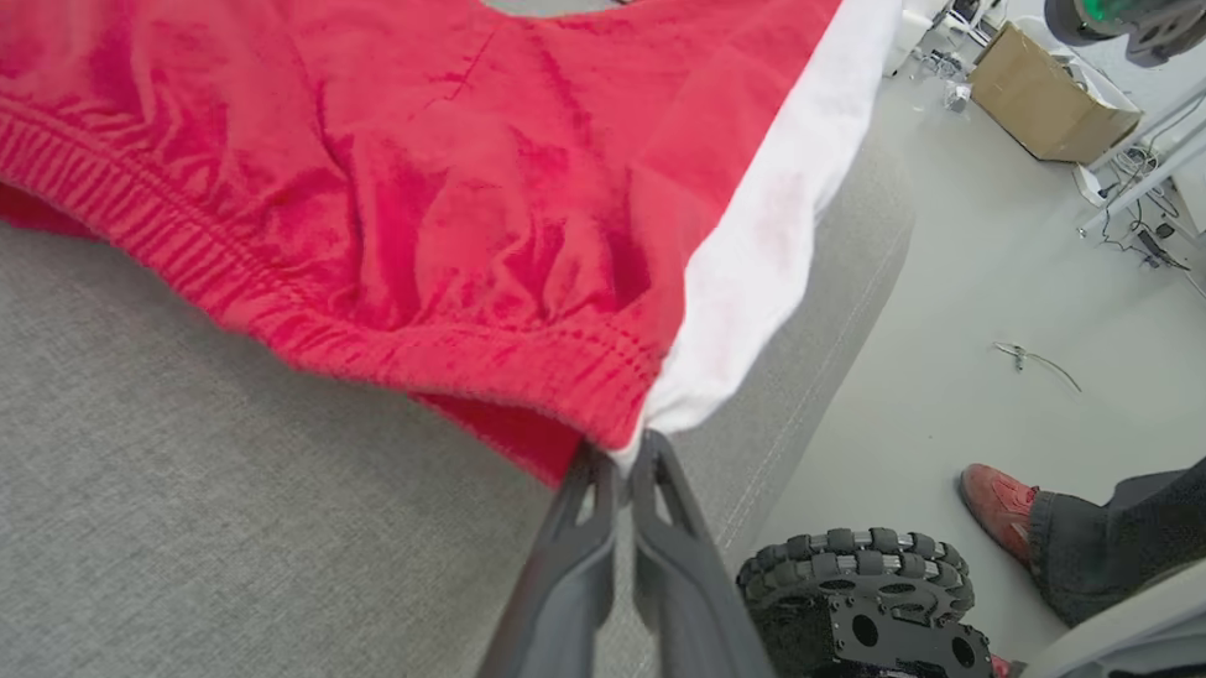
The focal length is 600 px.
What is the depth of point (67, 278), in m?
0.16
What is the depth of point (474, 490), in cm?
18.5
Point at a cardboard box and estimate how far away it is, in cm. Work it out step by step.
Pixel: (1064, 124)
Endpoints: (986, 50), (1108, 147)
Size in pixels = sqrt((1108 - 986)^2 + (147 - 50)^2) = 156 px
Actual size ≈ 50.5 cm
Distance = focal length * actual size / size in pixels = 600 * 50.5 / 156 = 194.2 cm
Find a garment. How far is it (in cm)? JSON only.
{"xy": [464, 196], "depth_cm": 17.4}
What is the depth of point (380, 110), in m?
0.21
